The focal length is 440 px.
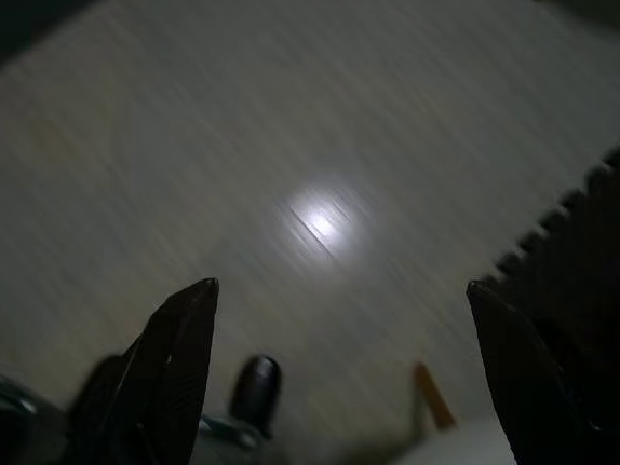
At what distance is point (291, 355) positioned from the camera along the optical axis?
670 mm

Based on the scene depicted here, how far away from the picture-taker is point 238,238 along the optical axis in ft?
2.263

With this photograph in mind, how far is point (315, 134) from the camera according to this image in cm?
72.4

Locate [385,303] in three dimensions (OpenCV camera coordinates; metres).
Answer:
(0.115, 0.110, 0.683)

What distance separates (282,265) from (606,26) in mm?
795

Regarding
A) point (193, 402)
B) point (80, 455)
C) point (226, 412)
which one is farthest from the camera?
point (226, 412)

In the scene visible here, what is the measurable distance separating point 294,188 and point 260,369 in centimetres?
28.4

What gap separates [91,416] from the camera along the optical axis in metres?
0.069

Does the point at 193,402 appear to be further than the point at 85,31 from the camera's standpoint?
No

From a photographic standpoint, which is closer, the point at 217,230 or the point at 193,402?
the point at 193,402

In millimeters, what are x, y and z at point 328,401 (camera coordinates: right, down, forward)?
(28, 257, 667)

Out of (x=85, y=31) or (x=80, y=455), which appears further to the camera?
(x=85, y=31)

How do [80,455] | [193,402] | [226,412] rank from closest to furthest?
[80,455] < [193,402] < [226,412]

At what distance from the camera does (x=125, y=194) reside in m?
0.692

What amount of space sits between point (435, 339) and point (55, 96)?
754 mm

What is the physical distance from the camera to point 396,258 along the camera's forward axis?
0.697 metres

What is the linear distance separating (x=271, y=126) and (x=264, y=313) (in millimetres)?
302

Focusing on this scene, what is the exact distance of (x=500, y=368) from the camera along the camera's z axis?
96 mm

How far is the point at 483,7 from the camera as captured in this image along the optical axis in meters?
0.836

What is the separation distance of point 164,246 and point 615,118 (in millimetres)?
844

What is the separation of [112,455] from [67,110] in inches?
32.46

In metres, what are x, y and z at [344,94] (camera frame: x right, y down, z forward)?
(0.056, -0.231, 0.740)

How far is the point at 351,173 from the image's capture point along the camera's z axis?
28.13 inches
